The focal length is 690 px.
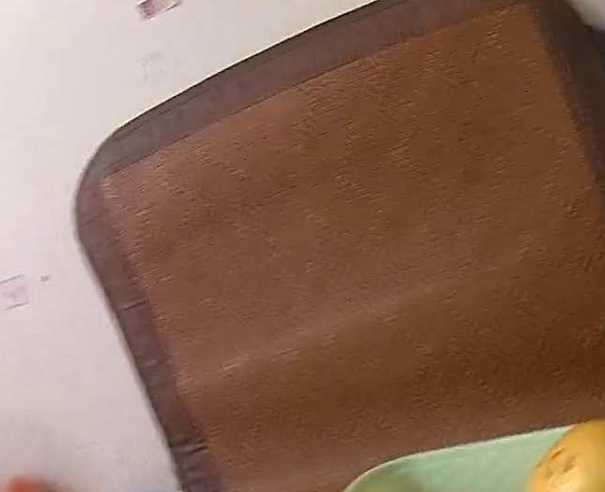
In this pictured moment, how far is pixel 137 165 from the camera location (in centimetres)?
49.6

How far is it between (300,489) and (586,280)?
0.239 m

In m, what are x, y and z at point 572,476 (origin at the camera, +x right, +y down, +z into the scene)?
(0.120, 0.101, 0.283)

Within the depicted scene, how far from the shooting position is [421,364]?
43.7 cm

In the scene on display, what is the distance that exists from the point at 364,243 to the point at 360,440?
0.131 metres

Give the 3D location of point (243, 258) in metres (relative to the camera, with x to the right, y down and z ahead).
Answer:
(-0.040, 0.008, 0.476)

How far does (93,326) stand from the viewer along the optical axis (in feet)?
1.760

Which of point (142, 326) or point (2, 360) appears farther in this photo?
point (2, 360)

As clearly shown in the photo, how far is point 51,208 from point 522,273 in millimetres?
361

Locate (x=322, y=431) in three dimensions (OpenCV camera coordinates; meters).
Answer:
(0.012, 0.125, 0.463)

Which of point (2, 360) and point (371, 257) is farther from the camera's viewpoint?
point (2, 360)

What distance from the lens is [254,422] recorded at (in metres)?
0.482

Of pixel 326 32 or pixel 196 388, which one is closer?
pixel 326 32

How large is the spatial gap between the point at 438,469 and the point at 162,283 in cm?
24.3

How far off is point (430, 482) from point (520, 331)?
0.376 feet

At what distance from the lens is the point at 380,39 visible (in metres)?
0.436

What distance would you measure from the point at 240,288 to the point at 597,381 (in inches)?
9.61

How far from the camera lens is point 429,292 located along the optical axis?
43.4 cm

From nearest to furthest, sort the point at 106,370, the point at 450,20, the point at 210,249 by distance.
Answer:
the point at 450,20, the point at 210,249, the point at 106,370

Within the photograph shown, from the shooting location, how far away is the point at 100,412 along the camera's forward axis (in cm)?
54.3

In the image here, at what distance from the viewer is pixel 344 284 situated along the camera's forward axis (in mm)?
453

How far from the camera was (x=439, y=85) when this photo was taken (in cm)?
42.4

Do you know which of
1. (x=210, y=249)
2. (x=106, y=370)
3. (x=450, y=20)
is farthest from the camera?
(x=106, y=370)
